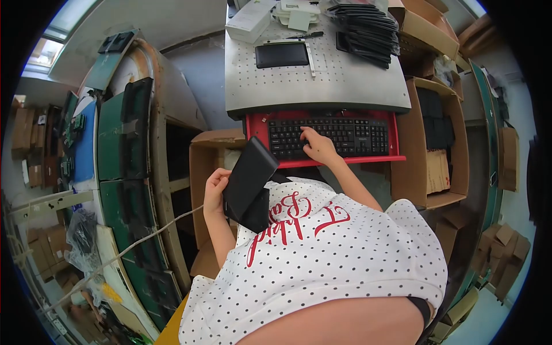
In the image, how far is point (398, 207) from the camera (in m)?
0.266

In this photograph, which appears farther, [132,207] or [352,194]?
[132,207]

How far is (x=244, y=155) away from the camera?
33.4 cm

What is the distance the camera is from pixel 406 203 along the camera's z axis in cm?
25.7

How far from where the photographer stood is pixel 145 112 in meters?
0.504

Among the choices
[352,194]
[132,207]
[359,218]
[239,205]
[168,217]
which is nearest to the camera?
[359,218]

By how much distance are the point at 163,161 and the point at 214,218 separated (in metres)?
0.462

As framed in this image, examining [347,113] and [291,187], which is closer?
[291,187]

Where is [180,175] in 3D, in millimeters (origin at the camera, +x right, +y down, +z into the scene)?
(-1332, -66, 2320)

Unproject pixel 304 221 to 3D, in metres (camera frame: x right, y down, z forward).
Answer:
(0.048, 0.061, 0.251)

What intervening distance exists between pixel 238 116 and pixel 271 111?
115mm

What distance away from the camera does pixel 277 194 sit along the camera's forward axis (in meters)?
0.391

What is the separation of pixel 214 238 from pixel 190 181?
2.024 ft

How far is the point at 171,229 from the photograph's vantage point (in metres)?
0.674

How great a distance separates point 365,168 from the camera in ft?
3.945

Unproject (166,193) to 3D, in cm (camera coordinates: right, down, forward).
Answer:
(-46.5, 6.2, 68.1)

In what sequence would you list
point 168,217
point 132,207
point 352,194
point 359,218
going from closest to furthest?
1. point 359,218
2. point 352,194
3. point 132,207
4. point 168,217

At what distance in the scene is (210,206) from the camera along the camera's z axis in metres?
0.385

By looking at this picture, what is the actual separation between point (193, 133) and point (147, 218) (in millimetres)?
2132

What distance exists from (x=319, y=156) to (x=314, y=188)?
99mm

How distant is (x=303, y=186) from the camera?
39.9 centimetres

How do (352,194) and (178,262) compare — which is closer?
(352,194)

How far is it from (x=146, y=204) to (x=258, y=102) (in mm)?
543
